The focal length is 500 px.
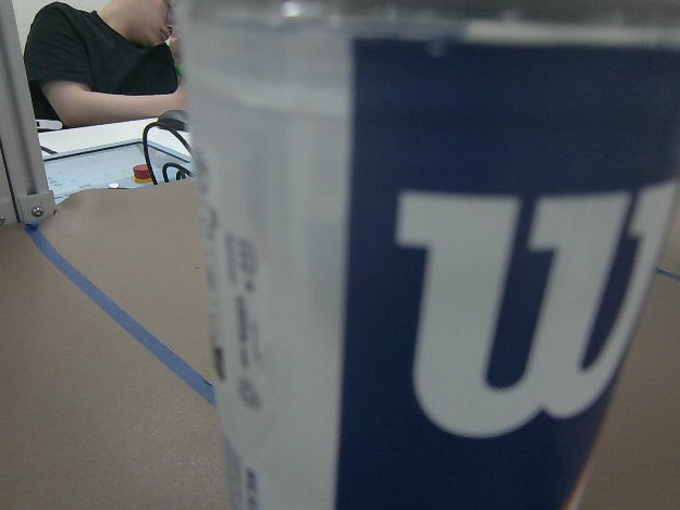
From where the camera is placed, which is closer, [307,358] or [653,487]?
[307,358]

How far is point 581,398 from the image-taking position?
4.60 inches

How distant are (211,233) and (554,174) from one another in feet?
0.26

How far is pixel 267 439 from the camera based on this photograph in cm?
12.3

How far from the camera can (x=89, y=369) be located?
11.98 inches

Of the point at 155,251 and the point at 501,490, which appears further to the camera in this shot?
the point at 155,251

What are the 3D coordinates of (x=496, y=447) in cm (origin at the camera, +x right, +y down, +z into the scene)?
(3.3, 4.1, 10.6)

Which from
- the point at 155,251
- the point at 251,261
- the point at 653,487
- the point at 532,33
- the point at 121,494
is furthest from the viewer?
the point at 155,251

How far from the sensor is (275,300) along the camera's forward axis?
0.356 ft

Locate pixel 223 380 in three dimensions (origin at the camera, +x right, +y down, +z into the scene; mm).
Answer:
(-33, 36, 145)

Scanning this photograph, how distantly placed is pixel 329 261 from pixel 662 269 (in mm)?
490

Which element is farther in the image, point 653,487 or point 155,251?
point 155,251

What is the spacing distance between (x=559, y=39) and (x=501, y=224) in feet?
0.12

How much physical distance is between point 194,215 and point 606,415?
0.40 metres

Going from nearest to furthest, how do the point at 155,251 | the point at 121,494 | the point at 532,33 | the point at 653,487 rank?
the point at 532,33 → the point at 121,494 → the point at 653,487 → the point at 155,251

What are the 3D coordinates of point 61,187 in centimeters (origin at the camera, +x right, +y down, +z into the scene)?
(-41.2, -10.0, 74.6)

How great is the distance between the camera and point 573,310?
107mm

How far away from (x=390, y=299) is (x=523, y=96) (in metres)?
0.04

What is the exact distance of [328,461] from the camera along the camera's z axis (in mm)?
110

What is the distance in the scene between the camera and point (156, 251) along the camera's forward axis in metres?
0.44

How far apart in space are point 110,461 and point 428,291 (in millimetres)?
222

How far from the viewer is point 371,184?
0.09 meters

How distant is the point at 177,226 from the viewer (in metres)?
0.48
